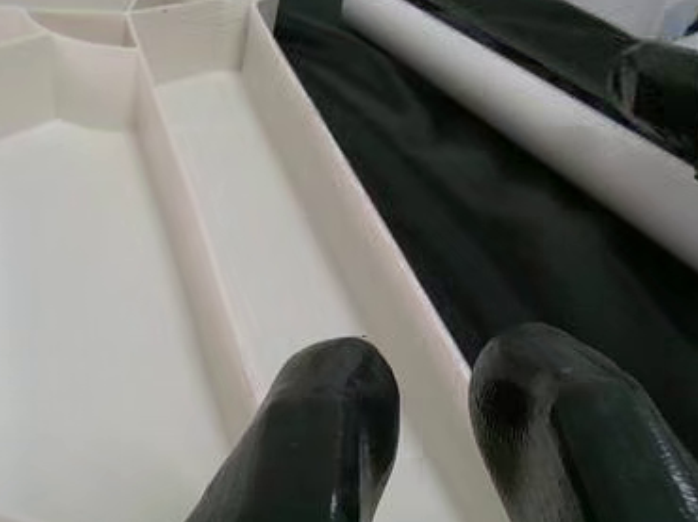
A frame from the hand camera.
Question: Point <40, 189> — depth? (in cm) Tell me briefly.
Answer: 25.0 centimeters, roughly.

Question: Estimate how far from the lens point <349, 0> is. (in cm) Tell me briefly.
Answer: Approximately 41.8 centimeters.

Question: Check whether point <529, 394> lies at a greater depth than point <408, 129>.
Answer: No

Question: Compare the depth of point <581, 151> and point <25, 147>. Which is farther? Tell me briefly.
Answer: Looks like point <581, 151>.

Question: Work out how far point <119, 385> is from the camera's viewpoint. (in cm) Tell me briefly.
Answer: 19.5 centimeters.

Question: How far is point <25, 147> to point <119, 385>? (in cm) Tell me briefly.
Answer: It comes to 11.3 centimeters.

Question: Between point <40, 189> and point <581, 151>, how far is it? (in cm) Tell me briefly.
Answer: They're about 20.6 centimeters apart.

